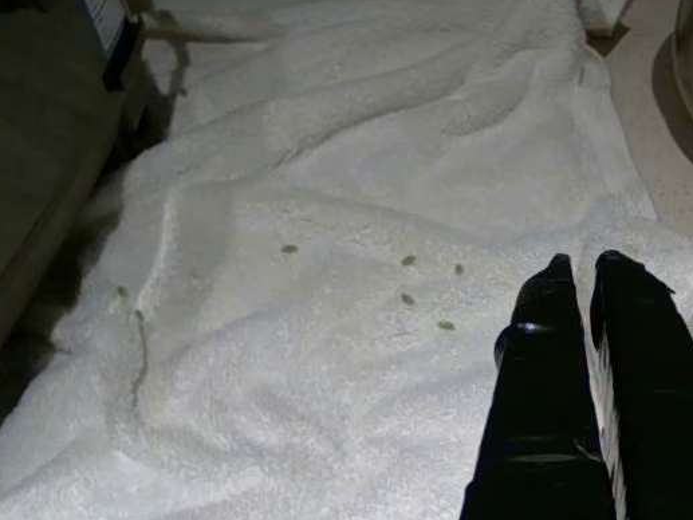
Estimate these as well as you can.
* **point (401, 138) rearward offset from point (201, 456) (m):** 0.140
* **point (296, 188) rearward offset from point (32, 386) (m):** 0.076
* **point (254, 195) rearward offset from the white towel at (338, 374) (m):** 0.098
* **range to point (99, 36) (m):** 0.461
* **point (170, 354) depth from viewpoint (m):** 0.412
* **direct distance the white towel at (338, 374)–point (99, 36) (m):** 0.206
